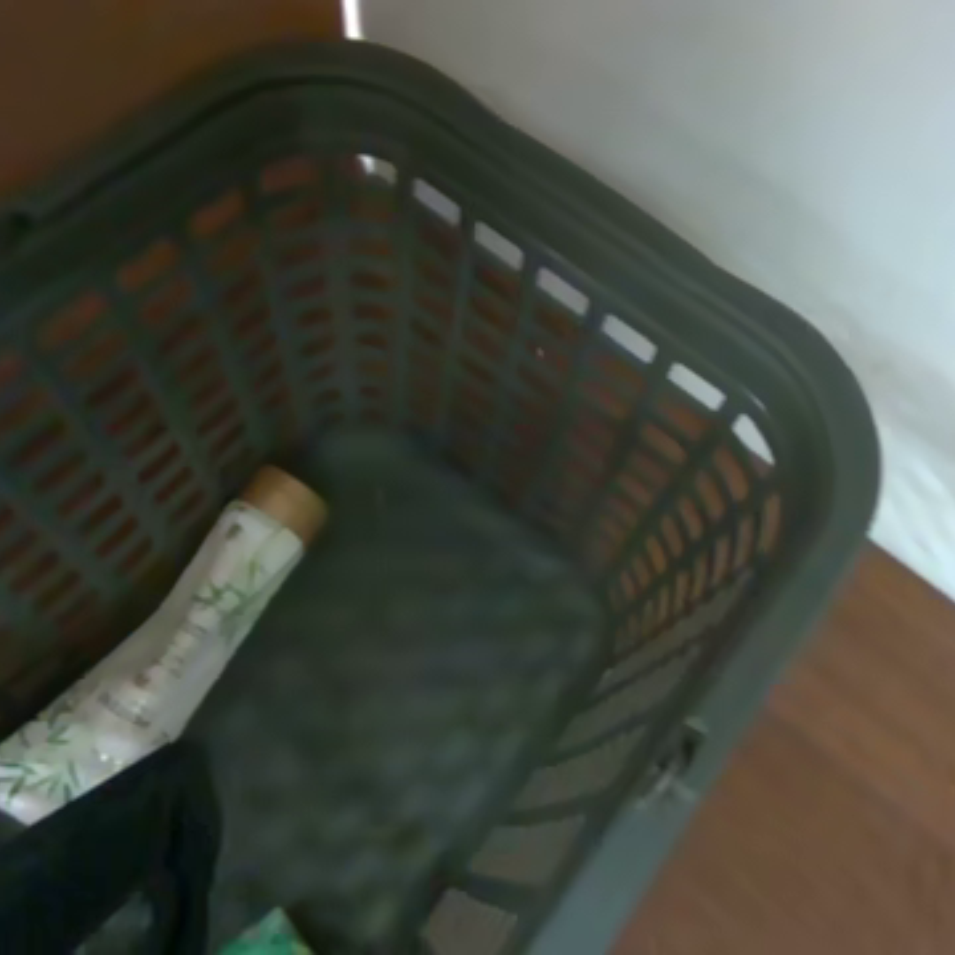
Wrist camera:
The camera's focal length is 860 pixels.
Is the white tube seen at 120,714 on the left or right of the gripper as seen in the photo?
left
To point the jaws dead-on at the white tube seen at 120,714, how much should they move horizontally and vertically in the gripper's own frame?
left: 0.232m, down: 0.215m
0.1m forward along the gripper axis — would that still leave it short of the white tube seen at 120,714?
yes
